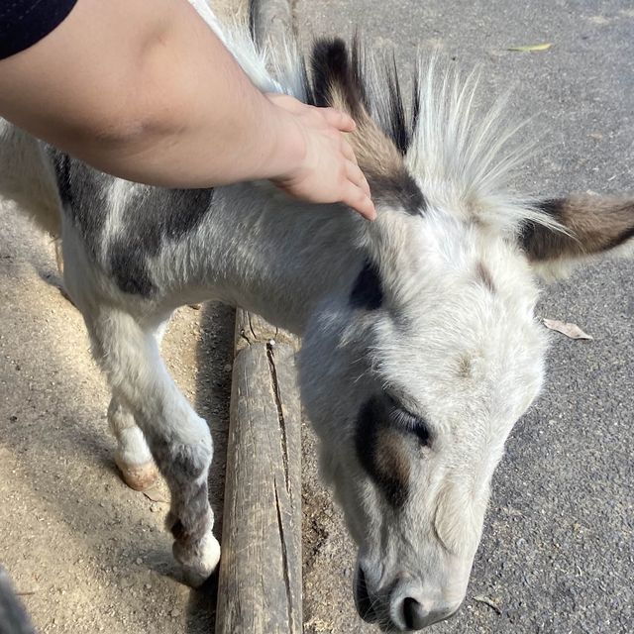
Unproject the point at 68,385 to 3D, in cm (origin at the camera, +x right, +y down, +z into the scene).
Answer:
(-107, 30, 316)

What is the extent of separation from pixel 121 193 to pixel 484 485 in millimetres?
1169

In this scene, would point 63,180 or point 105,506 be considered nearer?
point 63,180

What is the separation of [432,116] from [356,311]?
491 millimetres

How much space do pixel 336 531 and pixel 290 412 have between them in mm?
483

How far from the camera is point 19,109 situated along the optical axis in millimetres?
874

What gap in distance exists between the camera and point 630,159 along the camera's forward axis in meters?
4.86

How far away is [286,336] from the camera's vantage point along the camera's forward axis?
3.21 metres

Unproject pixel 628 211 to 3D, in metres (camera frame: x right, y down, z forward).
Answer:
(0.75, -0.25, 1.75)

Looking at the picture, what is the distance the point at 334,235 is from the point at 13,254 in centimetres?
255

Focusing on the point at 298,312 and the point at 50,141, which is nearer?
the point at 50,141

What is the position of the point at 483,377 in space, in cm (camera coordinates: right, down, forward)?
(34, 12, 149)

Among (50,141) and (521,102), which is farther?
(521,102)

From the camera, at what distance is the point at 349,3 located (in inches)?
263

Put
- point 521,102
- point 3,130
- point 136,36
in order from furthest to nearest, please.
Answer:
point 521,102
point 3,130
point 136,36

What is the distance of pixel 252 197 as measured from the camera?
1.79 meters

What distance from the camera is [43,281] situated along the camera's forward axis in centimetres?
360

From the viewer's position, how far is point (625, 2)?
7.01 meters

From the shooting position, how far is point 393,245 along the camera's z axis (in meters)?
1.59

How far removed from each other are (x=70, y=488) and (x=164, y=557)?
47cm

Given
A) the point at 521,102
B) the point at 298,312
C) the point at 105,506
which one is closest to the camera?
the point at 298,312

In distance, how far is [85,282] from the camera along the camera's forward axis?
2127 mm

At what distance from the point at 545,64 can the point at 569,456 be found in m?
4.00
